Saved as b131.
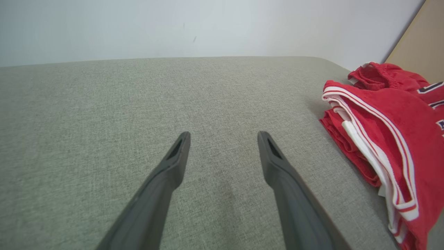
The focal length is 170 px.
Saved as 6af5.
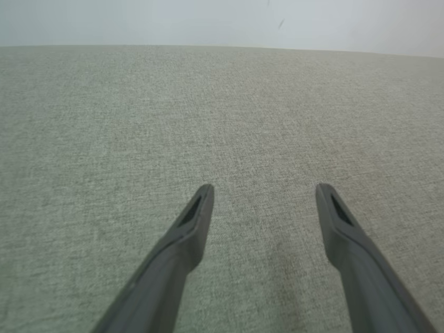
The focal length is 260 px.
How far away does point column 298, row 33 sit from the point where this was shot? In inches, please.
21 inches
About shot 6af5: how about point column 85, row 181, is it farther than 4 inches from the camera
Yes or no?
Yes
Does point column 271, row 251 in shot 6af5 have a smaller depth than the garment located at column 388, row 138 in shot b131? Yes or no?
Yes
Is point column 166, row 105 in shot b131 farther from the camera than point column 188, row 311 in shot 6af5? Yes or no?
Yes
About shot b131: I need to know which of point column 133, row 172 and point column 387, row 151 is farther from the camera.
Point column 387, row 151
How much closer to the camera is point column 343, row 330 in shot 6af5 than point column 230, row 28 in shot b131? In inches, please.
18 inches
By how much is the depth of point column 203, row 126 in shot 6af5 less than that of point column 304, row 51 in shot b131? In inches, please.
21 inches
